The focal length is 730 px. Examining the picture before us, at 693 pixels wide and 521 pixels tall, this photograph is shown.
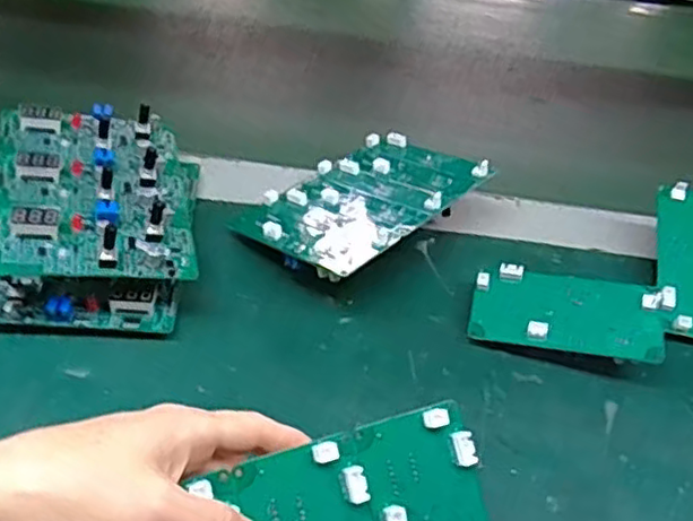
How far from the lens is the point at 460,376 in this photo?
0.40 metres

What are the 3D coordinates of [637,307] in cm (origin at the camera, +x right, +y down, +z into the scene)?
(16.3, 2.7, 41.0)

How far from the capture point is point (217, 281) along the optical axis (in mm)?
427

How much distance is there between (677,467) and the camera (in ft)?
1.23

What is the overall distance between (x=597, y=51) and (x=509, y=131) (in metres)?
0.18

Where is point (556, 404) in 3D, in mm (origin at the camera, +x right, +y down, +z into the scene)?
(114, 78, 398)

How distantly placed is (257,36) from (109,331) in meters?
0.36

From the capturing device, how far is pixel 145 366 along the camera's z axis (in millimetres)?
382

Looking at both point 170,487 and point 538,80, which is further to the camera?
point 538,80

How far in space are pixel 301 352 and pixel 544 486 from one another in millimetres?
143

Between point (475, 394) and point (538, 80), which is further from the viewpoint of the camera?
point (538, 80)

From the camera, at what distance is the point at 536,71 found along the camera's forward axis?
671 mm

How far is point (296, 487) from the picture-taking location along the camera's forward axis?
278 mm

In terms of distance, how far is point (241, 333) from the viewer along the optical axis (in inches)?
15.98

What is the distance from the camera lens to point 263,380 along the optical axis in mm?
388

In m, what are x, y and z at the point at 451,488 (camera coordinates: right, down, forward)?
(0.043, 0.094, 0.300)

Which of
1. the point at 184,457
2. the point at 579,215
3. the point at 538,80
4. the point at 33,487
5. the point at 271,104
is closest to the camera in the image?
the point at 33,487

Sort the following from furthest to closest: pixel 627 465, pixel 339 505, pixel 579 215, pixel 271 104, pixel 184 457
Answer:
pixel 271 104, pixel 579 215, pixel 627 465, pixel 339 505, pixel 184 457

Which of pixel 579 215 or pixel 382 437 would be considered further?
pixel 579 215

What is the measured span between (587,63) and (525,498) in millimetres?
475

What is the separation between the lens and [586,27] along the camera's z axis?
2.405 ft

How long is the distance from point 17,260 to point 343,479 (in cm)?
20.0

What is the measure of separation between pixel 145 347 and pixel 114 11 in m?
0.38
